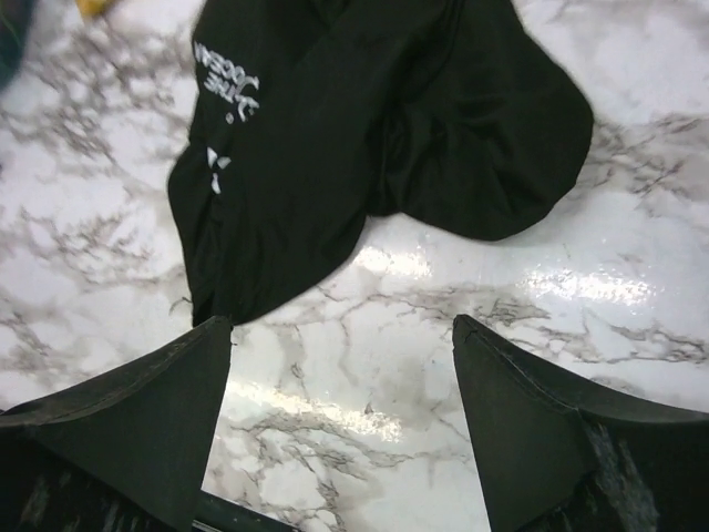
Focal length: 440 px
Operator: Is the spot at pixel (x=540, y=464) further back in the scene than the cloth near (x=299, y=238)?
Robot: No.
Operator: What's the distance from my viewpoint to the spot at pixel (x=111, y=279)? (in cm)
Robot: Roughly 43.8 cm from the viewpoint.
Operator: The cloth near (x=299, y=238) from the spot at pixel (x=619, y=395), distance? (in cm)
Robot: Close to 29.1 cm.
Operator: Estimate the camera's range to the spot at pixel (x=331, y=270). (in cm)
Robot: It's about 36.1 cm away.
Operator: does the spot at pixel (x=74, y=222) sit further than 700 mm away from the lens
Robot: No.
